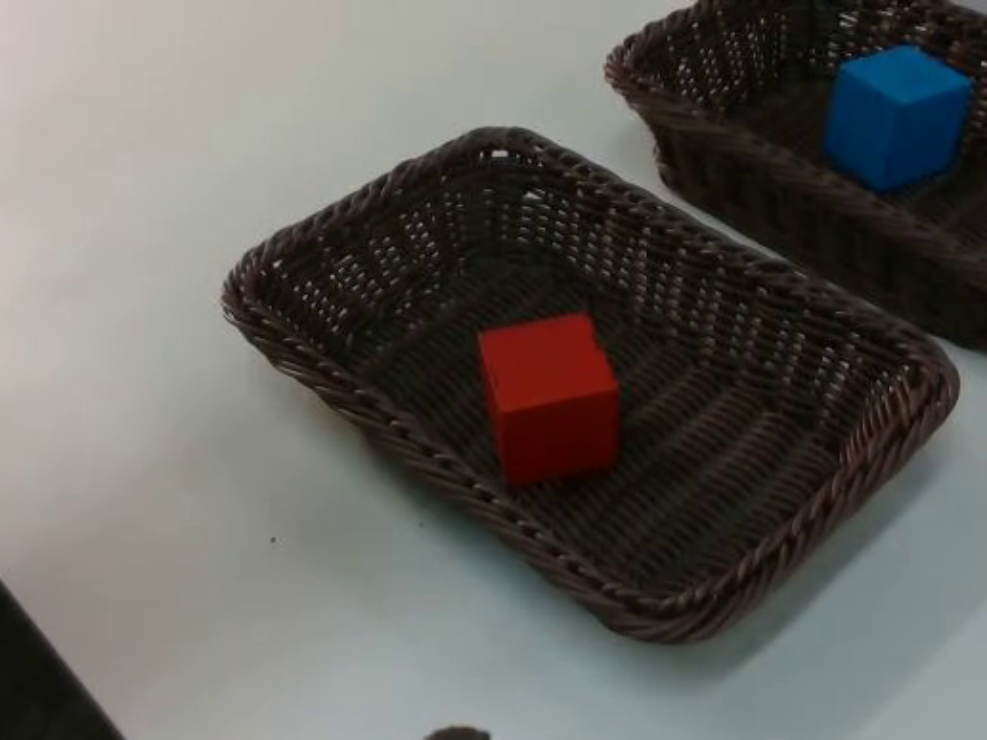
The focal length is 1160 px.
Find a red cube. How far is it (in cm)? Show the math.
Location: (546, 398)
Edges: (538, 321), (569, 477)
Apparent span = √((569 - 538)² + (477 - 321)²) = 159 px
Actual span ≈ 6.8 cm
Distance = focal length · actual span / apparent span = 1160 · 6.8 / 159 = 49.6 cm
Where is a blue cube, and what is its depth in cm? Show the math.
Location: (898, 115)
Edges: (831, 99), (959, 138)
Apparent span = √((959 - 831)² + (138 - 99)²) = 134 px
Actual span ≈ 7.0 cm
Distance = focal length · actual span / apparent span = 1160 · 7.0 / 134 = 60.6 cm
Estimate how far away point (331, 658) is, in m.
0.464
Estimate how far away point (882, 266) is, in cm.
56.8
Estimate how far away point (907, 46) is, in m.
0.630
